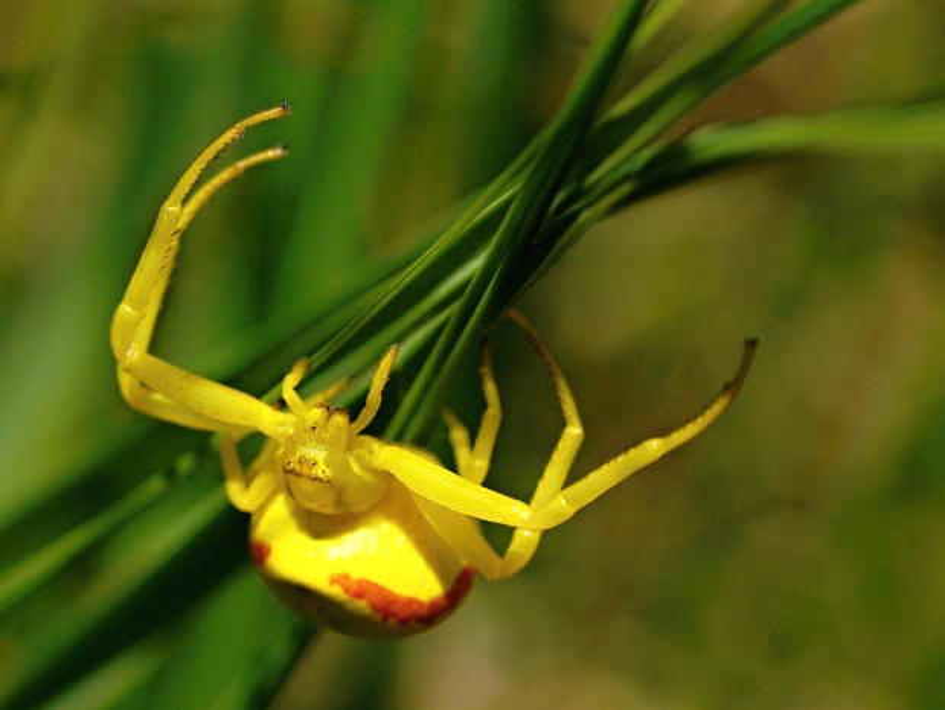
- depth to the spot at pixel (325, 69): 5 cm
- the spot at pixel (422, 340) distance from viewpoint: 4 cm
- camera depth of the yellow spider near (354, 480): 4 cm
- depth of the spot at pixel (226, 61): 5 cm
